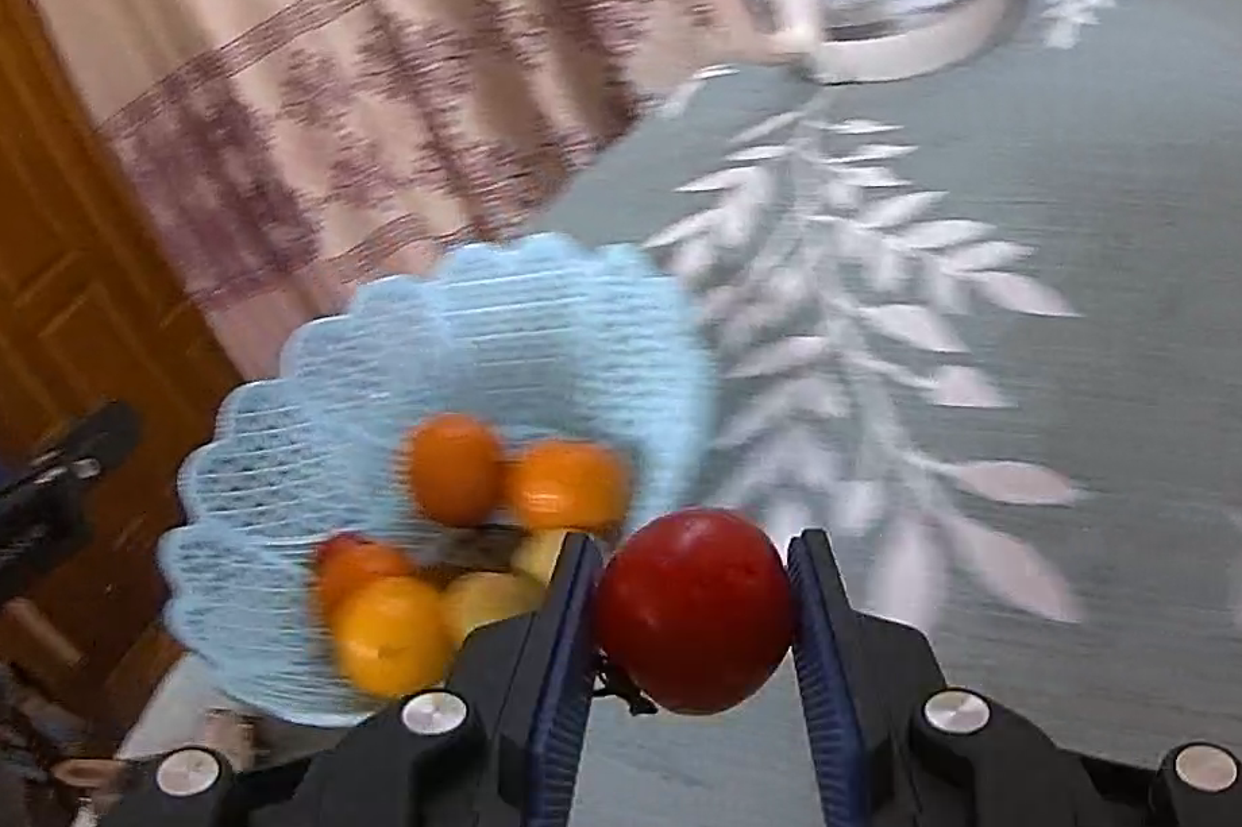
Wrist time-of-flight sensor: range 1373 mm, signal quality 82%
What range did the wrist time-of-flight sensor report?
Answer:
1373 mm
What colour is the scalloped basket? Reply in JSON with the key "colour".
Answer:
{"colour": "light blue"}
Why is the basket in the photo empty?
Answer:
The basket isn't empty; it has several fruits in it.
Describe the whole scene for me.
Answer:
A dark gripper holds a round fruit above a surface covered with leaf-patterned cloth. Beside it is a scalloped basket with several orange and yellow fruits inside. Patterned fabric hangs in the background, next to brown wooden panelling.
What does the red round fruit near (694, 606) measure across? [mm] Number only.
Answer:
27
